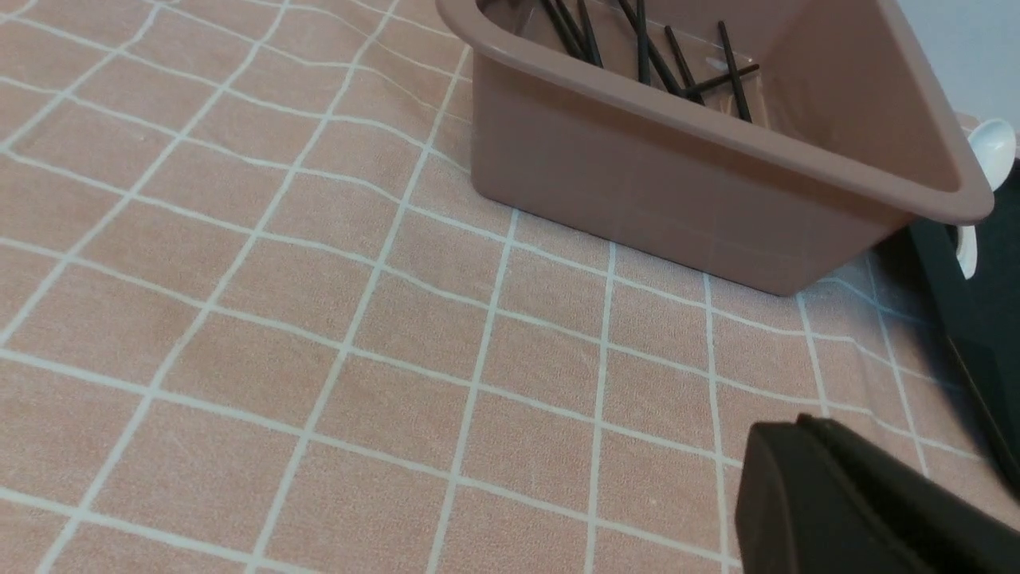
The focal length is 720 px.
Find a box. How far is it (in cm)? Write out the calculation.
Pixel: (637, 191)
Endpoints: (472, 147), (972, 147)
Size in the image = 972 - 472 = 500 px
True size ≈ 20.5 cm
Depth = focal length · true size / size in the image = 720 · 20.5 / 500 = 29.5 cm
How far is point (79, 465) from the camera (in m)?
0.199
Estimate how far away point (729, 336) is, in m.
0.310
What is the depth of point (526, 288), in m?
0.294
